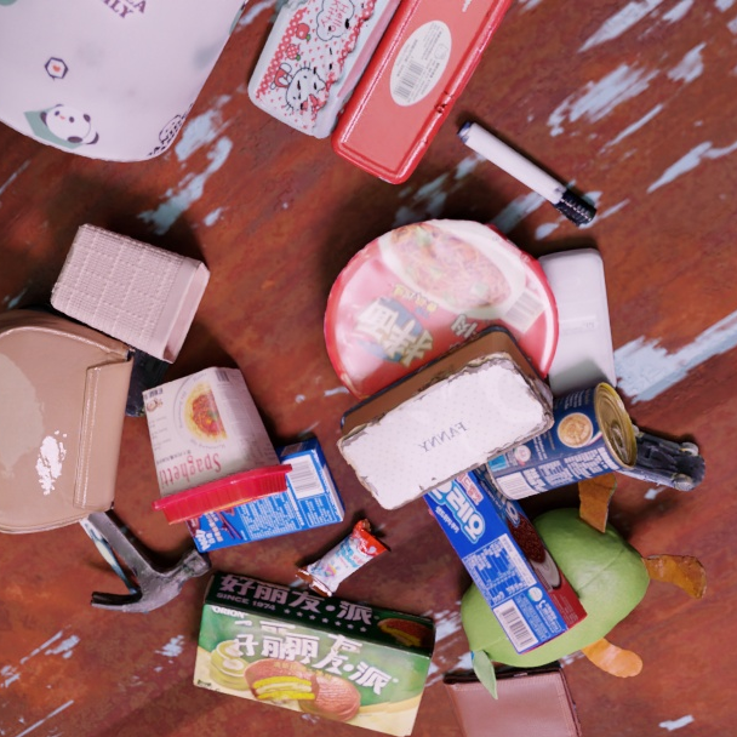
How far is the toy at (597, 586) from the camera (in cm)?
103.9
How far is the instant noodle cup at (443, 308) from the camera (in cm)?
94.8
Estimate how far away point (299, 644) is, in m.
1.131
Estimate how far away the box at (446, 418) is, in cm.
93.2
